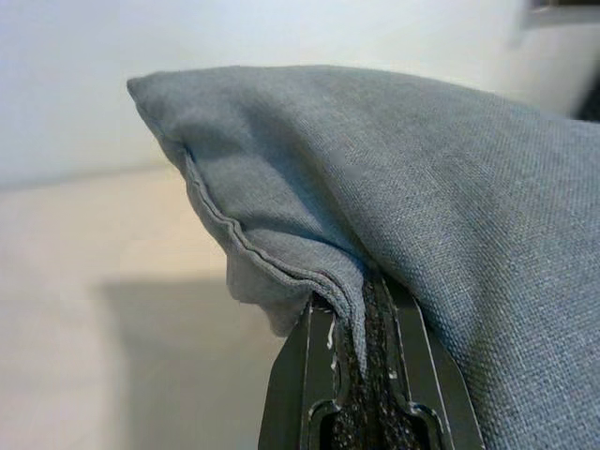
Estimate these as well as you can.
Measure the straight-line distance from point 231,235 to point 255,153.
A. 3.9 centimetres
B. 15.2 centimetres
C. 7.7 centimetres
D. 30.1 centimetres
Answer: A
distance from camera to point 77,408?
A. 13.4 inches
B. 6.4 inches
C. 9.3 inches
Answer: A
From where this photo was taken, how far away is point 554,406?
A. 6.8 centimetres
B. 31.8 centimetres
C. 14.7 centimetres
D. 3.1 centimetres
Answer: A
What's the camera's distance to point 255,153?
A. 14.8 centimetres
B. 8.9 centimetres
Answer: A
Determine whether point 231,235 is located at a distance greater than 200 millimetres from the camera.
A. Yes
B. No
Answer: B
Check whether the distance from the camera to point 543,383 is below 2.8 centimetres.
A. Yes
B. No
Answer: B
